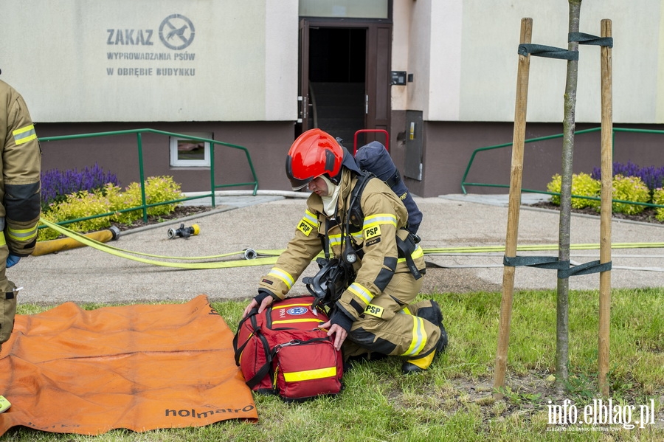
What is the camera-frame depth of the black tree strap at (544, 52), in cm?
376.6
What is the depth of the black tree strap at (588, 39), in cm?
385.2
